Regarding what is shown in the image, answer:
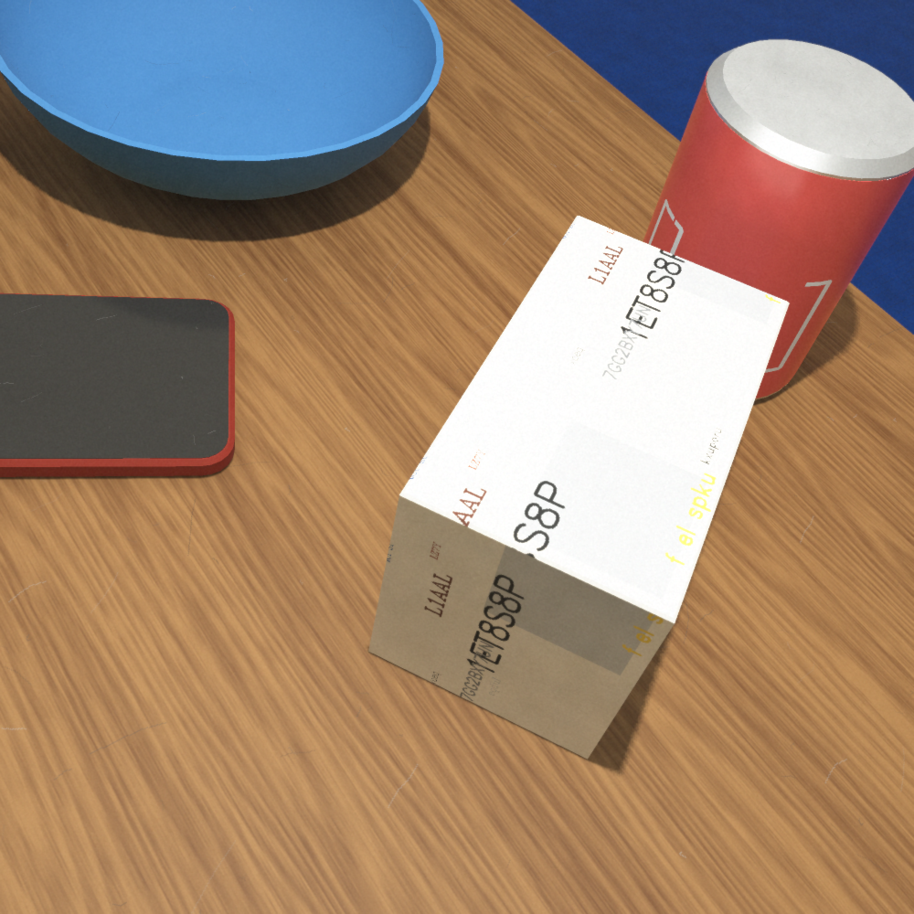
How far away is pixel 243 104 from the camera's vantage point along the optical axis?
46.1 centimetres

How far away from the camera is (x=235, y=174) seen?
37.0 cm

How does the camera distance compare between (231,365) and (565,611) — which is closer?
(565,611)

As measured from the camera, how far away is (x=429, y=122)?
482 mm

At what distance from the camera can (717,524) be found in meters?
0.36

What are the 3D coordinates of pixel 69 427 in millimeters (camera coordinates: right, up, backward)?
(-123, 9, -332)

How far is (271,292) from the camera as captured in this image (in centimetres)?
39.6

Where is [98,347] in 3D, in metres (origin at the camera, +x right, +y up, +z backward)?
(-0.121, 0.037, -0.354)

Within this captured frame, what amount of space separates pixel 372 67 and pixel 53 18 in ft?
0.44

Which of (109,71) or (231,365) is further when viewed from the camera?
(109,71)

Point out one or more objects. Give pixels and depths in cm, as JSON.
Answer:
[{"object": "can", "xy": [787, 180], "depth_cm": 31.9}]

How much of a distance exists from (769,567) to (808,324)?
8.7 cm

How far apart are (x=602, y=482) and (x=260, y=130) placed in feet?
0.89

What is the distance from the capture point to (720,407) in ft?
0.93

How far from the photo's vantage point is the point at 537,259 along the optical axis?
43.4cm

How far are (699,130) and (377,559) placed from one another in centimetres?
17.3

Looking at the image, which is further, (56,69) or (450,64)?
(450,64)

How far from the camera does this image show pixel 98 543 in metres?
0.32
